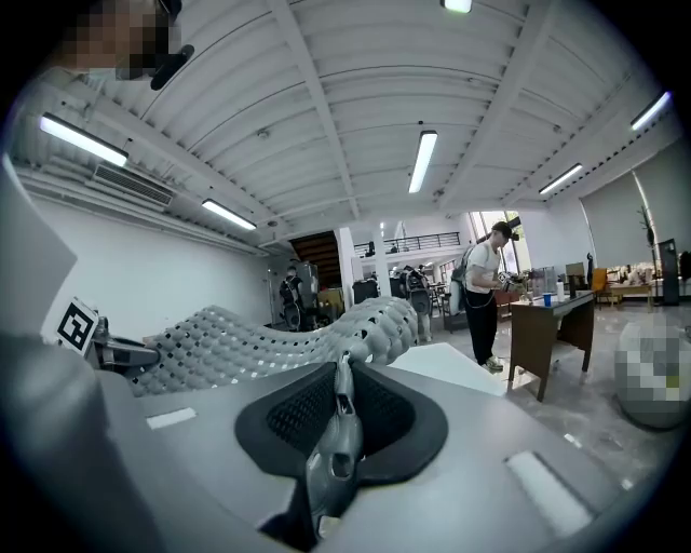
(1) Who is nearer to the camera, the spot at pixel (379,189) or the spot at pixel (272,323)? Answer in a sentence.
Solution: Of the two, the spot at pixel (379,189) and the spot at pixel (272,323), the one nearest the camera is the spot at pixel (379,189).
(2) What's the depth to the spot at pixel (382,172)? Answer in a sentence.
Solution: Seen from the camera, the spot at pixel (382,172) lies at a depth of 2.2 m.
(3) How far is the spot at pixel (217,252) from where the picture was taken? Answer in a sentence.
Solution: The spot at pixel (217,252) appears at a camera distance of 3.1 m.
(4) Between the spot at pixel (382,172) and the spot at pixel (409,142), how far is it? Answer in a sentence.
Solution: Taking depth into account, the spot at pixel (409,142) and the spot at pixel (382,172) are 0.7 m apart.
